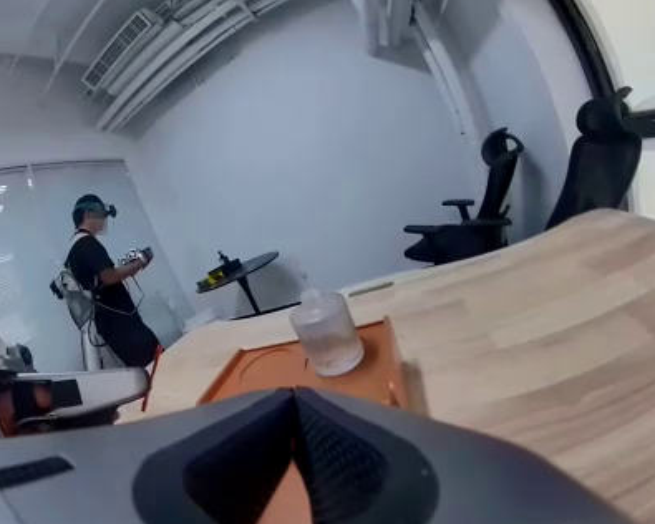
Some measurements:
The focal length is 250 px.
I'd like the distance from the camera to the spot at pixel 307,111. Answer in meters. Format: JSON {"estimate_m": 1.95}
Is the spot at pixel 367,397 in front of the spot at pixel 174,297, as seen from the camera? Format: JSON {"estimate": true}
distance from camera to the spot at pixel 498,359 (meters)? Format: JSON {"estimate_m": 0.28}
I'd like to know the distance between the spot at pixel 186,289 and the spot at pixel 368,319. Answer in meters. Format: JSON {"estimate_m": 2.72}
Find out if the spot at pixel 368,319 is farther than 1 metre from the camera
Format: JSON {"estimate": false}
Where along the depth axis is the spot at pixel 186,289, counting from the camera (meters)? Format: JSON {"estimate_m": 2.61}
